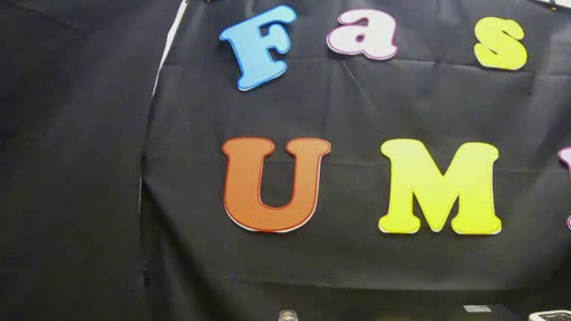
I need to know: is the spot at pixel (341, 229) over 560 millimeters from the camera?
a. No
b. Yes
b. Yes
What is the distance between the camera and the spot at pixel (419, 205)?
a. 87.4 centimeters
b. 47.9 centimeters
a. 87.4 centimeters
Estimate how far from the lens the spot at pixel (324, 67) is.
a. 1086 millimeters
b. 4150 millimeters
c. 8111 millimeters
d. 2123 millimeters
a. 1086 millimeters
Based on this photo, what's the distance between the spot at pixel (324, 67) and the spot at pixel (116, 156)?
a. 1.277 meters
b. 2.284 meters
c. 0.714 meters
c. 0.714 meters
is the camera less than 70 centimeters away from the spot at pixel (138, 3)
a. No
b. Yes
a. No
